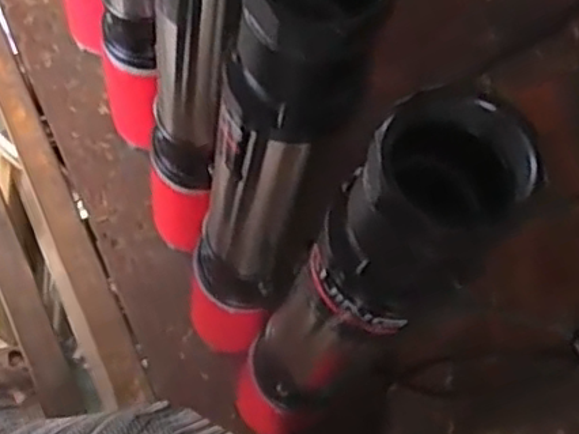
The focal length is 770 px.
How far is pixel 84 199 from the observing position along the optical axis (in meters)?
0.71

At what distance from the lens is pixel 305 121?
34.1 centimetres

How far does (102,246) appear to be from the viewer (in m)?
0.70

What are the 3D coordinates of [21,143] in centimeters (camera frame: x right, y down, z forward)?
(-25.9, -7.2, 72.2)

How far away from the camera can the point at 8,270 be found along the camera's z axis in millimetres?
693

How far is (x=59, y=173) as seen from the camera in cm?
72.1

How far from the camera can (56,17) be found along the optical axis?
2.621 feet

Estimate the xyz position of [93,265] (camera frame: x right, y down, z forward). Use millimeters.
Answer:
(-185, 46, 709)

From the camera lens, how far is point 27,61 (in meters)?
0.77

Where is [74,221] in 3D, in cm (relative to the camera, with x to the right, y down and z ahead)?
(-20.3, 0.3, 70.7)

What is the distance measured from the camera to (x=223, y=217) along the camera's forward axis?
51.0cm

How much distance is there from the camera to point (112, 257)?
709 mm

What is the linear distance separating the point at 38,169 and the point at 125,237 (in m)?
0.11
